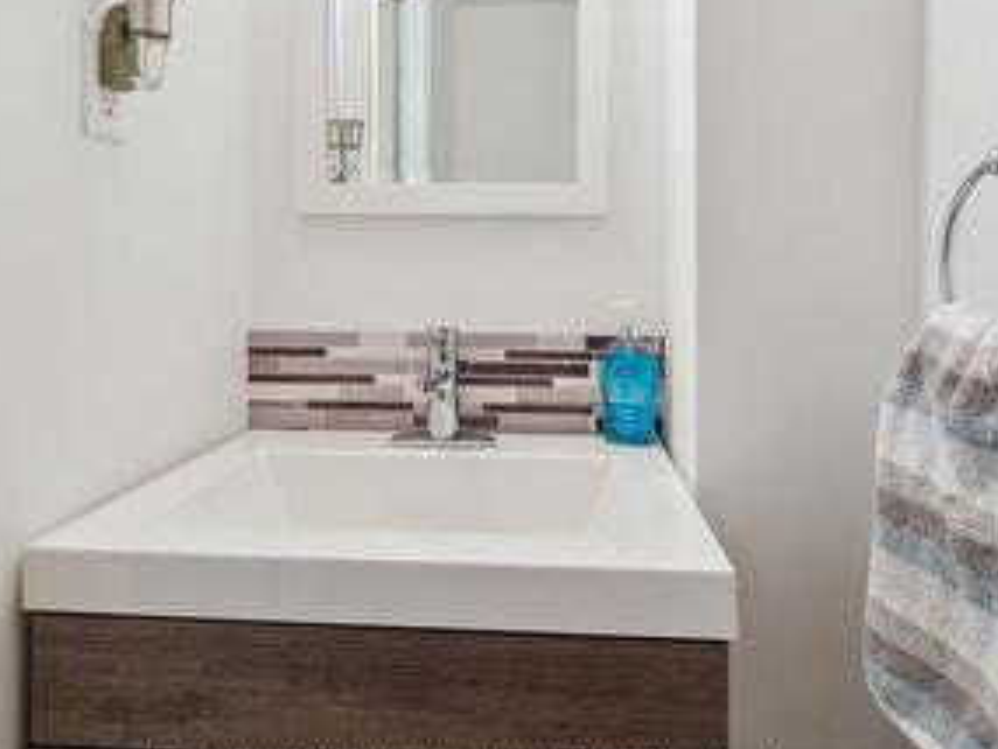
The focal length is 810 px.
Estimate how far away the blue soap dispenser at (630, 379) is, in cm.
129.7
